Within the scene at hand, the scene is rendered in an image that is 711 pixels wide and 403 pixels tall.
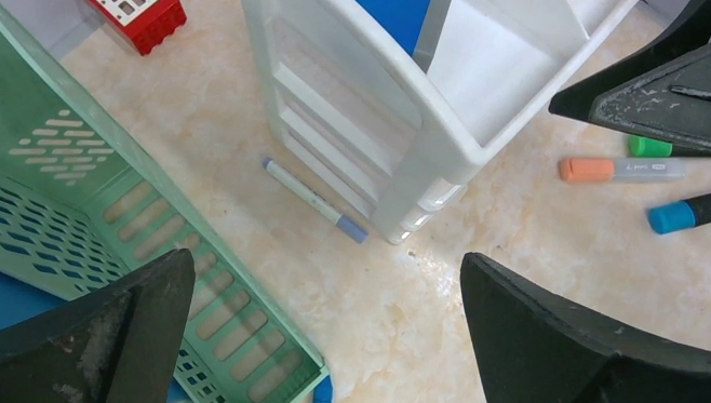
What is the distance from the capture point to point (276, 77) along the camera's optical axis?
32.3 centimetres

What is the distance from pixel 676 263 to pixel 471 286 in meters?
0.42

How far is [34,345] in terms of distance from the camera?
7.1 centimetres

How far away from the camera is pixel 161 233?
1.406 feet

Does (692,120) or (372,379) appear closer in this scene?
(692,120)

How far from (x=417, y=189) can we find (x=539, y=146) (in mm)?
244

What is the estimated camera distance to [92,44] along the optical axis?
0.47 metres

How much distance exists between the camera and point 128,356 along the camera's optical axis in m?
0.10

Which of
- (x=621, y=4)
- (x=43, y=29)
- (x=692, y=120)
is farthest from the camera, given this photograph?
(x=43, y=29)

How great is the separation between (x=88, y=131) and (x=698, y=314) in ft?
1.83

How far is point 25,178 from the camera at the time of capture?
0.33 metres

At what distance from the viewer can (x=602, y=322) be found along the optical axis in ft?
0.30

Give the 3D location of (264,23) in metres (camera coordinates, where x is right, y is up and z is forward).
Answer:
(-0.054, 0.105, 0.272)

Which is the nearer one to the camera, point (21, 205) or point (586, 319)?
point (586, 319)

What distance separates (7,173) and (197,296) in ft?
0.60

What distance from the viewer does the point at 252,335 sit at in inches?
16.23

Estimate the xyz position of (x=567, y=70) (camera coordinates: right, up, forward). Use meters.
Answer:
(0.107, 0.066, 0.244)

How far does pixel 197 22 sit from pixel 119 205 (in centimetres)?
21.1

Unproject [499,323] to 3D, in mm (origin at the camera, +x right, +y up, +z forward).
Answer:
(35, -30, 118)

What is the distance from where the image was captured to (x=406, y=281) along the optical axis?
17.20 inches

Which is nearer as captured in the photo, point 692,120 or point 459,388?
point 692,120

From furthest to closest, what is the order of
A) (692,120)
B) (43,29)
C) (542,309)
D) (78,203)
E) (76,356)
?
(43,29) → (78,203) → (692,120) → (542,309) → (76,356)

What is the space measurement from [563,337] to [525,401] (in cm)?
2.5
